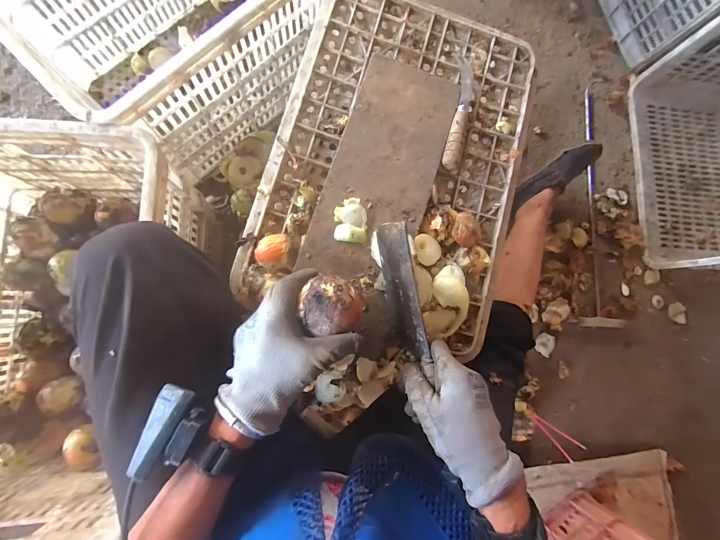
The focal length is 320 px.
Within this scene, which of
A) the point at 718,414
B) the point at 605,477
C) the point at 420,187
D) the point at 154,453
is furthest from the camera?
the point at 718,414

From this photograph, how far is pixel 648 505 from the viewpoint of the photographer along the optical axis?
0.683 meters

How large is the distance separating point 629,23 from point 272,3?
892 mm

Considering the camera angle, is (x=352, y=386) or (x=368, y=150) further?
(x=352, y=386)

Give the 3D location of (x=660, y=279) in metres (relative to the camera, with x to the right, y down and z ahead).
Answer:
(0.737, 0.024, 0.775)

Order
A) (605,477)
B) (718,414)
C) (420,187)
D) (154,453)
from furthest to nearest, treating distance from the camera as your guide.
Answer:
(718,414) > (605,477) > (420,187) > (154,453)

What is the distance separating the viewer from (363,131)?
44.1 centimetres

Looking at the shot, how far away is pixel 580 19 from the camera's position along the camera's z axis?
82.3 cm

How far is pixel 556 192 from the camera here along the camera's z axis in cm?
67.9

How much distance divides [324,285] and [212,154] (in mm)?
488

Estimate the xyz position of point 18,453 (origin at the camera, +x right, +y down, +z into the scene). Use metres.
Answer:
(-0.528, 0.284, 0.489)

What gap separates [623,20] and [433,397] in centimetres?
107.8

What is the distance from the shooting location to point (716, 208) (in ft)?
2.678

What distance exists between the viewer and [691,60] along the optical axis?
73.8 cm

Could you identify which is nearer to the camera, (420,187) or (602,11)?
(420,187)

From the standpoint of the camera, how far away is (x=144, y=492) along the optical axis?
25.7cm

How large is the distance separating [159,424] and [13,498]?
37.7 centimetres

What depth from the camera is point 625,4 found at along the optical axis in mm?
781

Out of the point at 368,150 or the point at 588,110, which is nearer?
the point at 368,150

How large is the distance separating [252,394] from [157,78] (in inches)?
17.48

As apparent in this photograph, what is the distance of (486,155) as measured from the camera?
461mm

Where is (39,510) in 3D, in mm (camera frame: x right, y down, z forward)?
(-405, 304, 399)

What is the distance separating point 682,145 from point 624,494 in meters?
0.869
